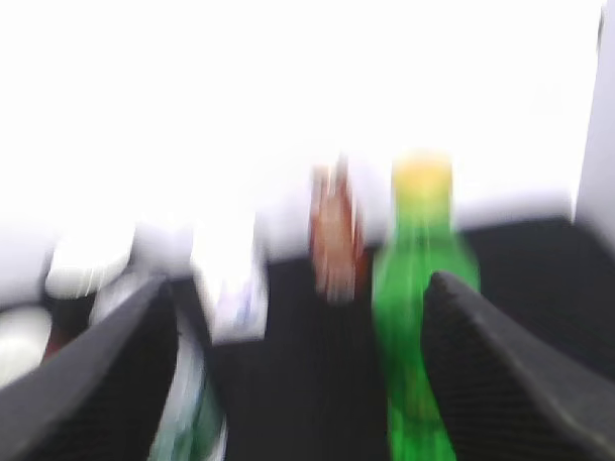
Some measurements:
Tell me how far into the scene the spot at <187, 410> sits, measured from the camera. In millimeters, please. Reply in plain English.
The spot at <187, 410> is at a depth of 281 mm.
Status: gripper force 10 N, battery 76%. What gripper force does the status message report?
The reported gripper force is 10 N.
So how far away from us is the surface at <113, 108> in this picture (millimeters)? Reply in plain English.
The surface at <113, 108> sits 446 mm from the camera.
The surface at <64, 179> is how far from the camera (millimeters)? Reply in plain English.
The surface at <64, 179> has a depth from the camera of 487 mm.
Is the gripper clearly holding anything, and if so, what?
Nothing is clearly held
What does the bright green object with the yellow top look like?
It looks like a bottle with a yellow cap.
Depth of the surface at <218, 81> from the viewer (millimeters)? Reply in plain English.
Along the camera's viewing axis, the surface at <218, 81> is 436 mm out.
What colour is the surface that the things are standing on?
Black or very dark
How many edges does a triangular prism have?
A triangular prism has nine edges.
